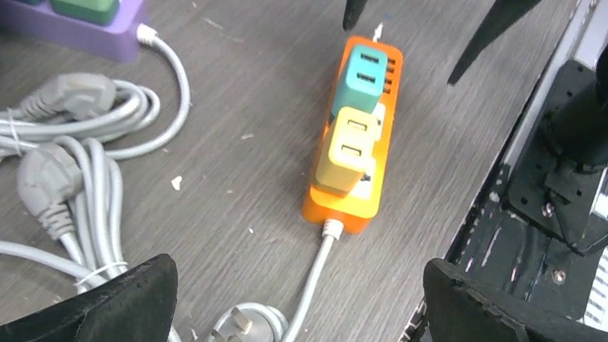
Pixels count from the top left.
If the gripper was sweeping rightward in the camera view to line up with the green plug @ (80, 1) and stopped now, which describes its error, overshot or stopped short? overshot
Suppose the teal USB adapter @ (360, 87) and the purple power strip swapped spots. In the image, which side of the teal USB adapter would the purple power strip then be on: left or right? right
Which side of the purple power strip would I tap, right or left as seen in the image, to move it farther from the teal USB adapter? right
